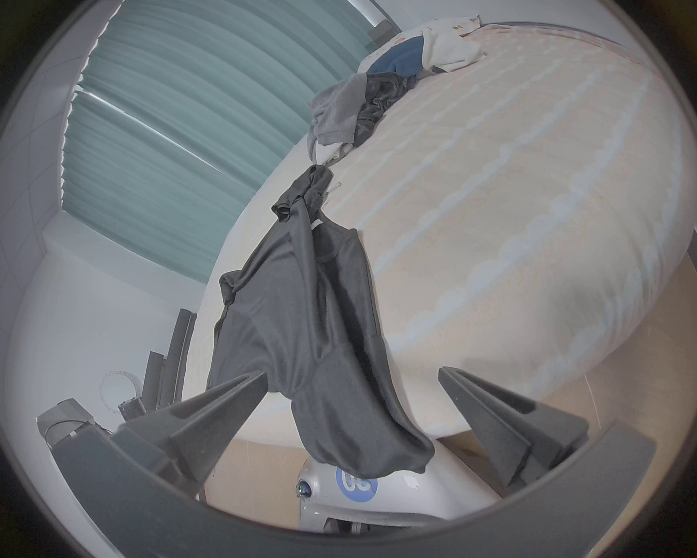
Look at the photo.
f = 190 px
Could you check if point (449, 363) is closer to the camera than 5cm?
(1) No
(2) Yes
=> 1
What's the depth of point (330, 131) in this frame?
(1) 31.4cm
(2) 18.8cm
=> 1
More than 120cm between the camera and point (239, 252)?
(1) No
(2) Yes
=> 1
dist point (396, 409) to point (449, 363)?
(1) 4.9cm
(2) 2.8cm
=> 1
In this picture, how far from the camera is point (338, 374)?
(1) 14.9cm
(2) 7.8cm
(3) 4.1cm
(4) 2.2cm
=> 1
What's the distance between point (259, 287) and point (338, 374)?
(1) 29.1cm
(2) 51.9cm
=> 1
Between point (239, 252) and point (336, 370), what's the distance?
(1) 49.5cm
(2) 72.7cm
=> 2
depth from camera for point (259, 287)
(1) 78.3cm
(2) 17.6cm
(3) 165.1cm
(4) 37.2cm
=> 4
